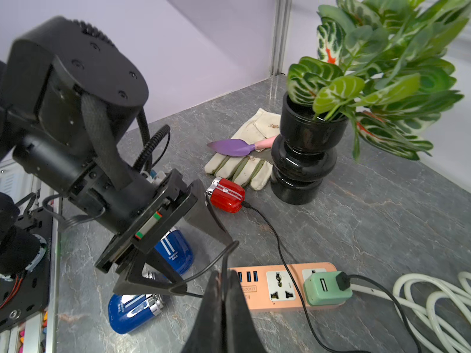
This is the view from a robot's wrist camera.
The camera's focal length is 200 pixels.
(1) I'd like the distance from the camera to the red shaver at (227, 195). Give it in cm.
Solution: It's 36.3 cm away.
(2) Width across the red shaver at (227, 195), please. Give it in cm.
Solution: I'd say 6.7 cm.
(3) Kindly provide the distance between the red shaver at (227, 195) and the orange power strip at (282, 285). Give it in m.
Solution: Best guess: 0.157 m.
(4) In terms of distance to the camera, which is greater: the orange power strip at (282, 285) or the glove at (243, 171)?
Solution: The glove is farther.
